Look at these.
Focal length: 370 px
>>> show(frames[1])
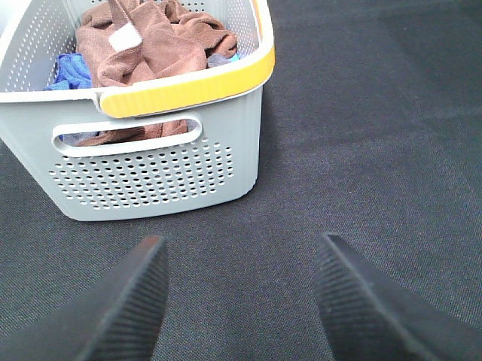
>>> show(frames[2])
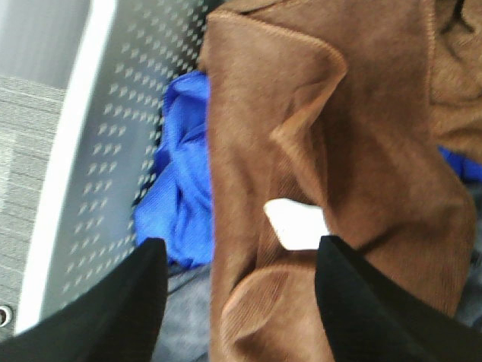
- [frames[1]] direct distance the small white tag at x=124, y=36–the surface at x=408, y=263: 40.4 cm
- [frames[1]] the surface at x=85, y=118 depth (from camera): 29.2 cm
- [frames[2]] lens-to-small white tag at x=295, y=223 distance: 18.8 cm
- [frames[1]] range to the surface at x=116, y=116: 28.4 cm
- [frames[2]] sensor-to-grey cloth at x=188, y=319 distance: 24.4 cm
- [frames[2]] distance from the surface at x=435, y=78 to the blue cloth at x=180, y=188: 17.0 cm
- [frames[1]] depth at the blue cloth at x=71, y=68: 47.8 cm
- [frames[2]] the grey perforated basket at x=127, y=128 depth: 21.2 cm
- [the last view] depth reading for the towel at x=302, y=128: 14.9 cm
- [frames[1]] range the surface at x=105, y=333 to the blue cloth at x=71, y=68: 47.6 cm
